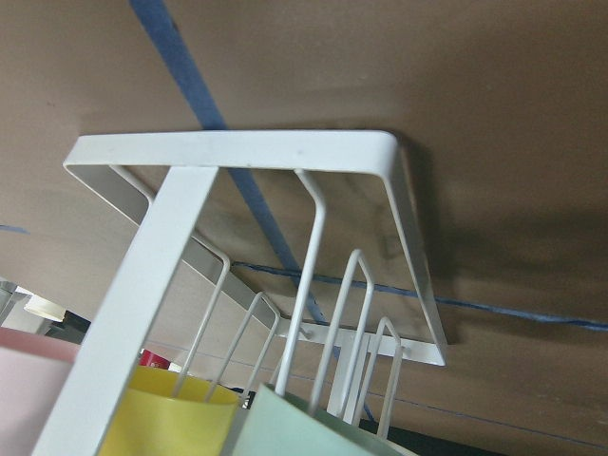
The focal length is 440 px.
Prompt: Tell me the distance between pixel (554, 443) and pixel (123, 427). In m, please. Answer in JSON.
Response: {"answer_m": 0.601}

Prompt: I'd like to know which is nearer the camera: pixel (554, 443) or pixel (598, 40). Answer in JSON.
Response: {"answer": "pixel (598, 40)"}

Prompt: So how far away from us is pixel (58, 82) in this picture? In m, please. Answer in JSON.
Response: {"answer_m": 0.150}

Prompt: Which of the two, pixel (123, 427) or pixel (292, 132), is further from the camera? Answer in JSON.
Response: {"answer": "pixel (123, 427)"}

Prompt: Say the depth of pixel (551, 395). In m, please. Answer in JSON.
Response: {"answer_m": 0.363}

